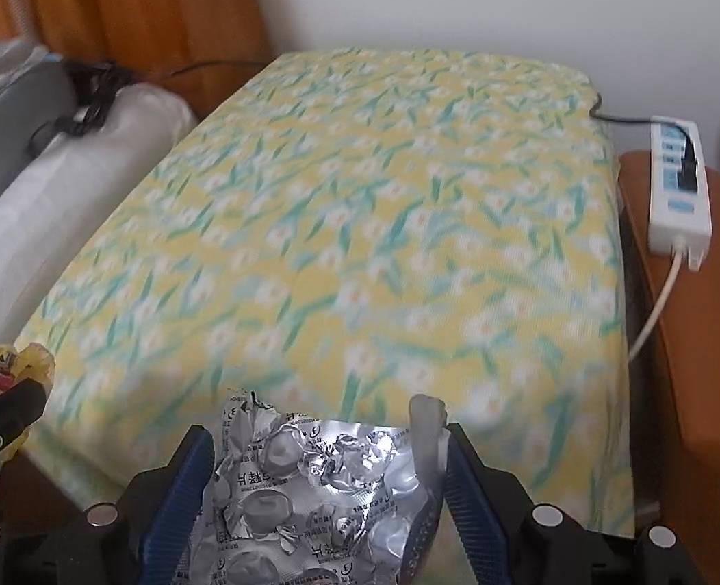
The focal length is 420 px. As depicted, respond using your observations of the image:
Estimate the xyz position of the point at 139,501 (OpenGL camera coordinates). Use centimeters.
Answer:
(-4.5, -4.2, -7.0)

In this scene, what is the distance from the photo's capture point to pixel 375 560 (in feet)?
0.330

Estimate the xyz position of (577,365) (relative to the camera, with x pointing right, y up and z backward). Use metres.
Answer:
(0.110, -0.034, -0.190)

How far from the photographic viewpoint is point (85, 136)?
0.341 metres

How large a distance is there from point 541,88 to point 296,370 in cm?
36.7

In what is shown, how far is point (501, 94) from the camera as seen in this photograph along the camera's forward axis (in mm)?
362

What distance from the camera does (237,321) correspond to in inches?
9.18

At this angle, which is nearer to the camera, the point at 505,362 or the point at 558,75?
the point at 505,362

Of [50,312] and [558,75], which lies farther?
[558,75]

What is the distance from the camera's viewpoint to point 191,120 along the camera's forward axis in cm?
43.1

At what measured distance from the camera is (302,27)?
49.6 centimetres

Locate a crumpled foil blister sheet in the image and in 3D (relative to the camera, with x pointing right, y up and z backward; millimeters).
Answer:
(311, 527), at (-13, -68, -108)

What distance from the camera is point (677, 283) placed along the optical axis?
266 millimetres

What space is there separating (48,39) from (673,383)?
29.80 inches

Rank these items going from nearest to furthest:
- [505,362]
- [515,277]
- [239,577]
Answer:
[239,577], [505,362], [515,277]

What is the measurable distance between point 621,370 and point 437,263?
12.3 cm

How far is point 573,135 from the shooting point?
311 mm

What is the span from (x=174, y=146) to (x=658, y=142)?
0.479m
